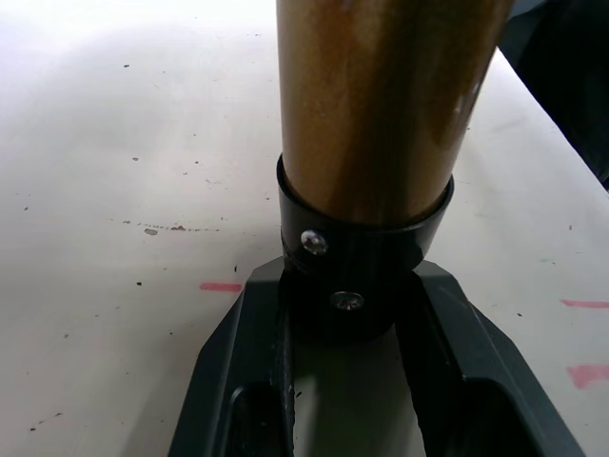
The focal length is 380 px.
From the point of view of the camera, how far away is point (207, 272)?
104mm

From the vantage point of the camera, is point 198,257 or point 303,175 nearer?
point 303,175

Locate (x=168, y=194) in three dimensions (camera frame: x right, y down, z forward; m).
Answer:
(-0.046, -0.010, 0.126)

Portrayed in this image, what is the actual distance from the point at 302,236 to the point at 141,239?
0.220 feet

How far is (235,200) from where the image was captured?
0.125 metres

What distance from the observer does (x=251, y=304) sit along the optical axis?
0.232 feet

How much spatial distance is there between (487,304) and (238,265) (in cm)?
7.0

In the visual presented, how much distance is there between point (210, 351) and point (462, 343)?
0.139 feet

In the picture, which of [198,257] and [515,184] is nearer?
[198,257]

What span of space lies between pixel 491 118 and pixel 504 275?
9.3 centimetres

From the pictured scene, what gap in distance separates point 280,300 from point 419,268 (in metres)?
0.030

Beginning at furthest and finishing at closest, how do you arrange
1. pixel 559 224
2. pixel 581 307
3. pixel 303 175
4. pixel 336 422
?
pixel 559 224
pixel 581 307
pixel 336 422
pixel 303 175

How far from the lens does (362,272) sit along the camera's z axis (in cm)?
6.7

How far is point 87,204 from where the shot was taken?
0.121 metres

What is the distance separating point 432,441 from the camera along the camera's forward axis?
6.6 centimetres

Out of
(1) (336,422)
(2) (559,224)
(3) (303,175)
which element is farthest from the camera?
(2) (559,224)

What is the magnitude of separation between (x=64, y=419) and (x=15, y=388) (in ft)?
0.047

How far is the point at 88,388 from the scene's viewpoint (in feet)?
0.269

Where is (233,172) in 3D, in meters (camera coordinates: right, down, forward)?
(-0.026, -0.019, 0.135)

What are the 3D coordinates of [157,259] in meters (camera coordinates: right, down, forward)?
(-0.042, 0.010, 0.107)

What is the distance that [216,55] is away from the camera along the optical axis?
0.655 ft

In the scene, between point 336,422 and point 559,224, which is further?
point 559,224

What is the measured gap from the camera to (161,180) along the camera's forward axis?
5.13 inches
